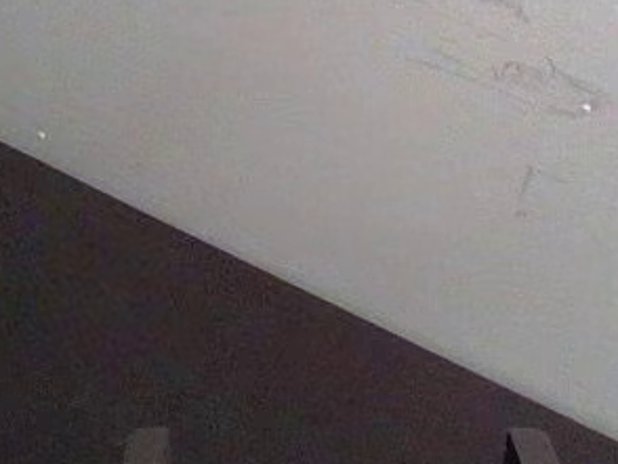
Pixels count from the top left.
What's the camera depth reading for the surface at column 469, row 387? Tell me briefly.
I'd estimate 42.5 cm.
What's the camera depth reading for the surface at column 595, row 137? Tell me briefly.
I'd estimate 38.8 cm.
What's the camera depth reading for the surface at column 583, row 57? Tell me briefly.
I'd estimate 37.5 cm.
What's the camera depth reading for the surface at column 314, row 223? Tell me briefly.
I'd estimate 44.7 cm.
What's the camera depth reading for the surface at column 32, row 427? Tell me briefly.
I'd estimate 30.9 cm.
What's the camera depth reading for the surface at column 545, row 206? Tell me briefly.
I'd estimate 40.8 cm.
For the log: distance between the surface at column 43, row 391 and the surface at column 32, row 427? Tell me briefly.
Looks like 1.9 cm.
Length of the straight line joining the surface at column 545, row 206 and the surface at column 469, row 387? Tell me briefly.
Around 9.9 cm.
